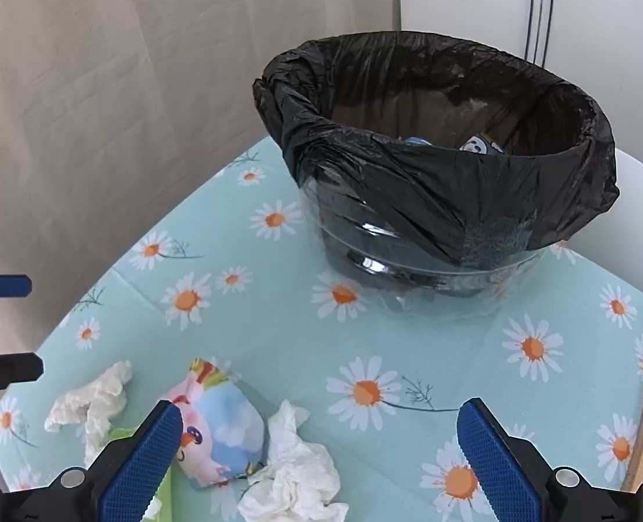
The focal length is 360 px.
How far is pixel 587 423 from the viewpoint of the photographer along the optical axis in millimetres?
218

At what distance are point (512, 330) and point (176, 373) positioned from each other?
0.309 meters

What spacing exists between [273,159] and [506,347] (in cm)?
38.4

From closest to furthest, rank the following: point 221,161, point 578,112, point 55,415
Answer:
point 578,112, point 55,415, point 221,161

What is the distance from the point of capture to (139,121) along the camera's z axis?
54.3cm

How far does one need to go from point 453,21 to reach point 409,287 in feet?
3.884

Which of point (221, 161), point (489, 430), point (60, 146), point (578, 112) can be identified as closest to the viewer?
point (489, 430)

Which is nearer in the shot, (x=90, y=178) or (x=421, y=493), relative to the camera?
(x=421, y=493)

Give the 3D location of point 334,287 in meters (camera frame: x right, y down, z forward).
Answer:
(0.012, 0.025, 0.339)

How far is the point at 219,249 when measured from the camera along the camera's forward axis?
1.279 ft

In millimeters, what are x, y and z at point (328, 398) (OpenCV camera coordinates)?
(6, 108, 269)

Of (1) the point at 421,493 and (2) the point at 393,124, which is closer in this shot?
(1) the point at 421,493

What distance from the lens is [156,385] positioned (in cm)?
28.9

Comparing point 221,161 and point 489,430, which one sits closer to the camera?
point 489,430

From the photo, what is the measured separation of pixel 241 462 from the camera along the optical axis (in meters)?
0.219

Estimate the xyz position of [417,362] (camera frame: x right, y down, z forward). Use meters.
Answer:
(0.079, 0.082, 0.279)

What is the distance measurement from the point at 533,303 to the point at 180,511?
1.193 ft

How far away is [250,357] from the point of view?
0.300 m

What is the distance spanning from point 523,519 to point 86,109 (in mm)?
650

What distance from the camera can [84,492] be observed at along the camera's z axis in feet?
0.177

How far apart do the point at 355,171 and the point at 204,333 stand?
219 mm

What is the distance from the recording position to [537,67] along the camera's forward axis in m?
0.246

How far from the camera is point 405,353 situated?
28.7 cm
